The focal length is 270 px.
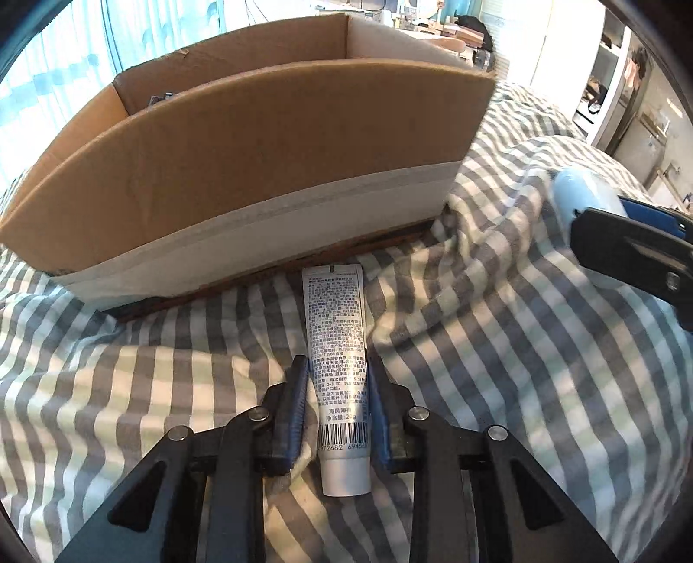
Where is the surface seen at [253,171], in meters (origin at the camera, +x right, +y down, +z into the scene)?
(-0.026, -0.040, 0.075)

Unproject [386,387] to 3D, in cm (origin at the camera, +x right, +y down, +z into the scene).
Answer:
(1.9, 3.4, 9.5)

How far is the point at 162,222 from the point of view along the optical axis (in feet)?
0.253

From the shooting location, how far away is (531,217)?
11.5cm

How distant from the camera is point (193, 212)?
0.263 feet

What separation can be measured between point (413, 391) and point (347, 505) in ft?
0.211

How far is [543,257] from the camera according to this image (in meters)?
0.119

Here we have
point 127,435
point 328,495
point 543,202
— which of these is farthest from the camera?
point 543,202

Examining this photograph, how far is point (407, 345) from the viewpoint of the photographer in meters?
0.131

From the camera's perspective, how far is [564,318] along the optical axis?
0.313ft

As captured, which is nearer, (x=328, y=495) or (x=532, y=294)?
(x=328, y=495)

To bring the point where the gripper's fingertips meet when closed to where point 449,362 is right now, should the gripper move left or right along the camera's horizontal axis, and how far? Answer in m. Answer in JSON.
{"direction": "right", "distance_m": 0.060}

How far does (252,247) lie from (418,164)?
7.8cm

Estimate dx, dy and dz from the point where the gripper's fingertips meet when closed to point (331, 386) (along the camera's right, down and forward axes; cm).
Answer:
(-0.2, 0.3, -2.3)

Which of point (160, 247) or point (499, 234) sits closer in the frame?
point (160, 247)

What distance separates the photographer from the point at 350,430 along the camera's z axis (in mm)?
99

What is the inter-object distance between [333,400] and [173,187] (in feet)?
0.325

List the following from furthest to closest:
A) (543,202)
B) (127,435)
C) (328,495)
(543,202) > (328,495) > (127,435)

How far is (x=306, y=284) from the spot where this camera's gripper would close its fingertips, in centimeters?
4.4

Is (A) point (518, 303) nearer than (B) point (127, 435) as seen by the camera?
No

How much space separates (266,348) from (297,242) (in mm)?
53

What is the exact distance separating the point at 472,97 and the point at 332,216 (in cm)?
7.7

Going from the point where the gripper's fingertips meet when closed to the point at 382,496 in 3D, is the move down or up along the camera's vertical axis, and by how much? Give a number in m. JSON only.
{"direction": "down", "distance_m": 0.059}

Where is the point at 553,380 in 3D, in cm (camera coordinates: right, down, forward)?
(9.8, 3.8, 8.6)

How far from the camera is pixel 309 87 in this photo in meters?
0.056

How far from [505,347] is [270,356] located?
121 millimetres

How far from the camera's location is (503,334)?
0.401 ft
